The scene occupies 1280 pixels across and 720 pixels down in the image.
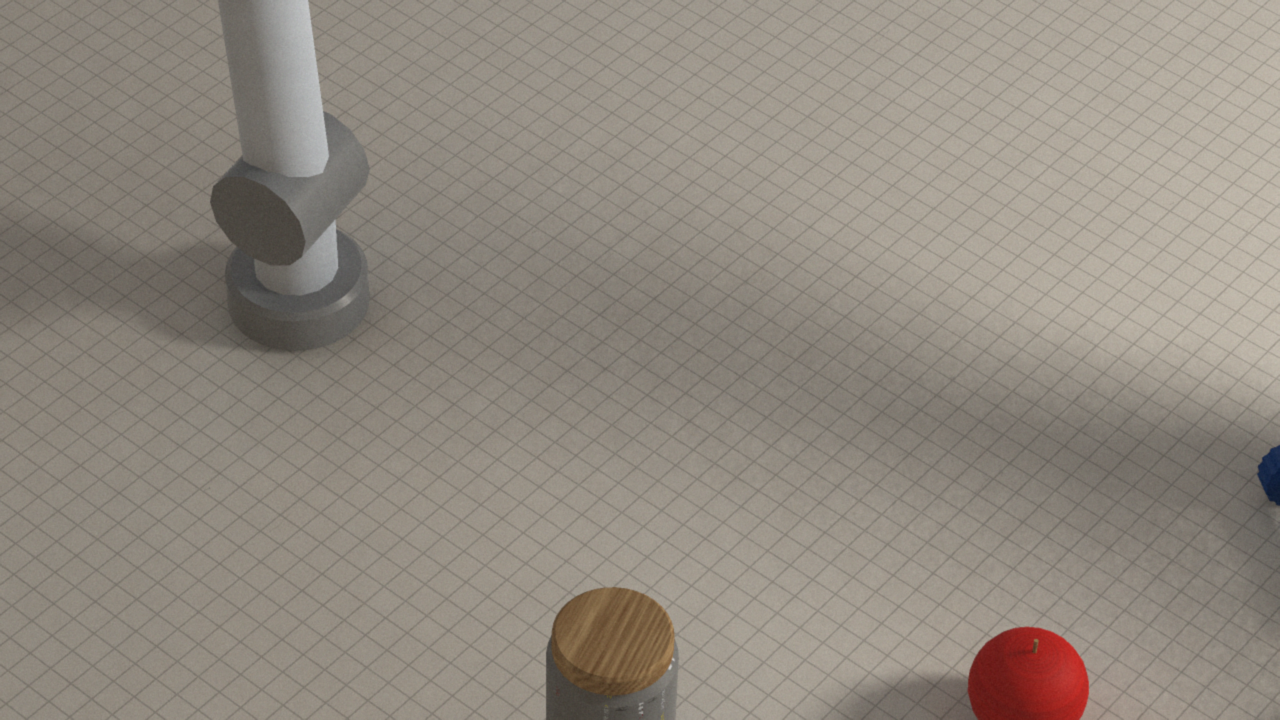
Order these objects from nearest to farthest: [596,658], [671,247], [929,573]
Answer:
1. [596,658]
2. [929,573]
3. [671,247]

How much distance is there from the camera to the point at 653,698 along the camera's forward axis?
69.14 inches

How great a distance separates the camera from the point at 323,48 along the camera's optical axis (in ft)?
7.582

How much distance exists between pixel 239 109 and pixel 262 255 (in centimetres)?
10.6

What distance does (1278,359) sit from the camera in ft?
6.947

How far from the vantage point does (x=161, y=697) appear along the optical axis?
190.2 cm

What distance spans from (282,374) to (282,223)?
116 millimetres

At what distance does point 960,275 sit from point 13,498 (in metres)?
0.639

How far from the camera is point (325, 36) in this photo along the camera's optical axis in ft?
7.613

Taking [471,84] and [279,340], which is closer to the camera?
[279,340]

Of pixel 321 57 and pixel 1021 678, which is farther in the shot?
pixel 321 57

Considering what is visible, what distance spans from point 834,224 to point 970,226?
0.092 metres

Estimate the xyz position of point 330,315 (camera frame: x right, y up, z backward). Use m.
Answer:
(-0.199, 0.029, -2.083)

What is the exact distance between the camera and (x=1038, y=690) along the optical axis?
1847 millimetres

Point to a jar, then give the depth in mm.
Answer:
(612, 659), 1747 mm

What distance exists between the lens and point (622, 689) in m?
1.744

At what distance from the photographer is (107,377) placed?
208.1cm

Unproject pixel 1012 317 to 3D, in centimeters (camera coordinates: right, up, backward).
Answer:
(24.6, 2.8, -213.9)
